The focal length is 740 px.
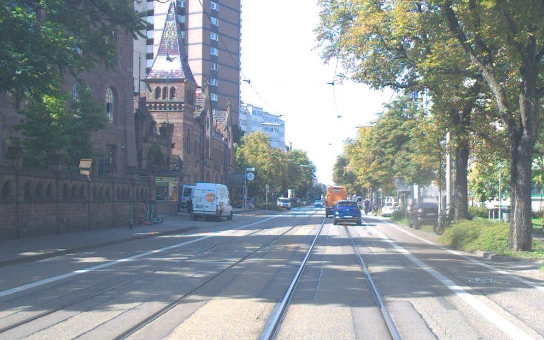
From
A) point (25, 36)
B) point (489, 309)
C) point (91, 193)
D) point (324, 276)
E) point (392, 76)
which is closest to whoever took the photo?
point (489, 309)

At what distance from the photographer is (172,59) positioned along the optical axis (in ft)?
239

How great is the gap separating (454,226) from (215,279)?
1781 centimetres

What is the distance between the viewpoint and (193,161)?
75.0 m

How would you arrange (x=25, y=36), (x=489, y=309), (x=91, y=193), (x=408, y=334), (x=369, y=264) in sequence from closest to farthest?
(x=408, y=334), (x=489, y=309), (x=369, y=264), (x=25, y=36), (x=91, y=193)

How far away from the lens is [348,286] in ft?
43.2

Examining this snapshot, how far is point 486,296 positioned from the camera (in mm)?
11867

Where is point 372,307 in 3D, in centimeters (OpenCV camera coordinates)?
(143, 188, 1052)

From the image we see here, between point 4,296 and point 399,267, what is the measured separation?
27.9 ft

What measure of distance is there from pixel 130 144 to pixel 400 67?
25874 mm

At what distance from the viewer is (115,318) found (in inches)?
372

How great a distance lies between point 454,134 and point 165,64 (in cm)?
4258

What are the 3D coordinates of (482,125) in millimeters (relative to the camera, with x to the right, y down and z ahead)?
(8955, -1799, 31116)

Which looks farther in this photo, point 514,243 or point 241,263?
point 514,243

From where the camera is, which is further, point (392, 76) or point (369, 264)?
point (392, 76)

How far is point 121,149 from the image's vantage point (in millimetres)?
52744

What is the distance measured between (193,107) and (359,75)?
4565cm

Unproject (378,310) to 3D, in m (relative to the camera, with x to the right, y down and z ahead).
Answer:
(1.48, 1.86, 10.24)

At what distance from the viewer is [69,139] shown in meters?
33.5

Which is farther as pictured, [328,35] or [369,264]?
[328,35]

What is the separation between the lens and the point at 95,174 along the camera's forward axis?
3653cm

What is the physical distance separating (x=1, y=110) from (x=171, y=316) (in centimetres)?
3720

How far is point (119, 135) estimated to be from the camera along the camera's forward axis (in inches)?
2077
